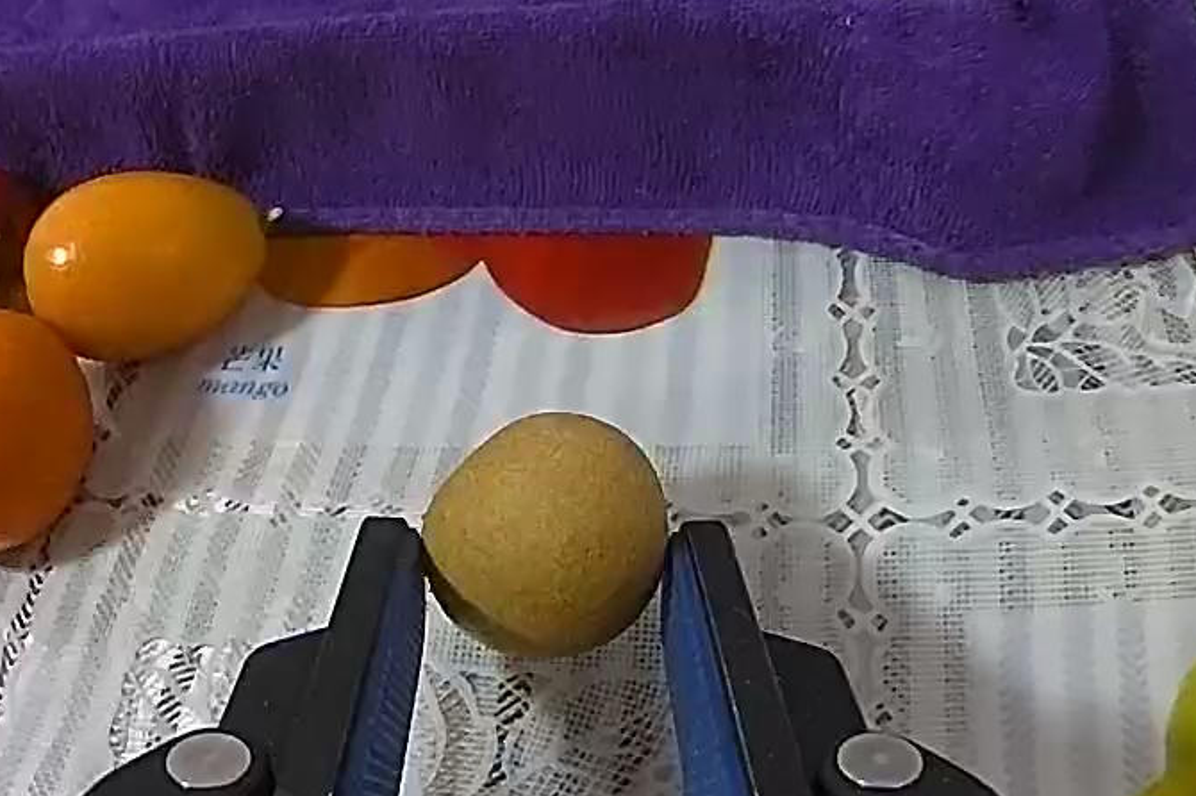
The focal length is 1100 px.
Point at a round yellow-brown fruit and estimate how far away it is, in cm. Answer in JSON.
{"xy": [545, 523], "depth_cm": 11.0}
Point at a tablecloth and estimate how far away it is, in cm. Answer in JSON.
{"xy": [1148, 416], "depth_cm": 14.2}
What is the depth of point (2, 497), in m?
0.145
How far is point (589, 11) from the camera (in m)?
0.167
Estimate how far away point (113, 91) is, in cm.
18.9
